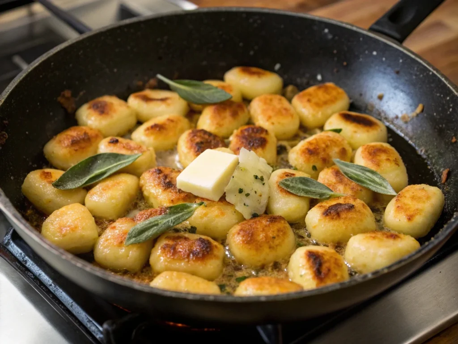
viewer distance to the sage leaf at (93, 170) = 37.5 centimetres
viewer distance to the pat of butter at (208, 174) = 35.4 centimetres
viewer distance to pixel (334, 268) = 32.2 centimetres
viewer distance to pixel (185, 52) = 46.3 centimetres
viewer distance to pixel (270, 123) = 41.1 centimetres
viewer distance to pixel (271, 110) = 41.7 centimetres
